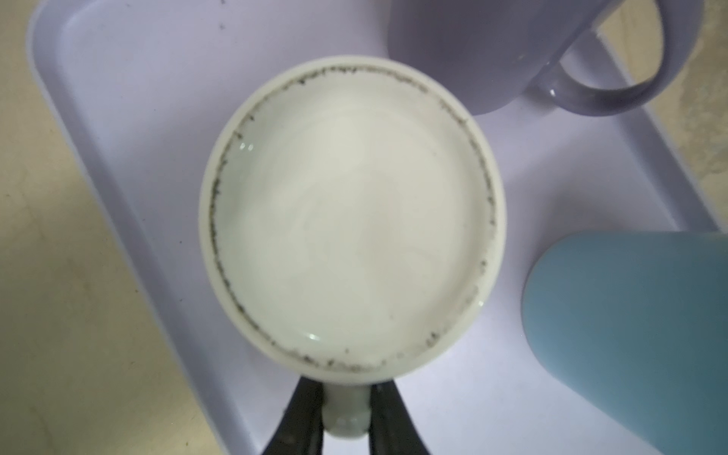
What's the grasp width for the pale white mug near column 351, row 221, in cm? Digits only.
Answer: 7.1
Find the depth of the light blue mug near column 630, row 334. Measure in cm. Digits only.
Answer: 8.8
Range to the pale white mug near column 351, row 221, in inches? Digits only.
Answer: 2.6
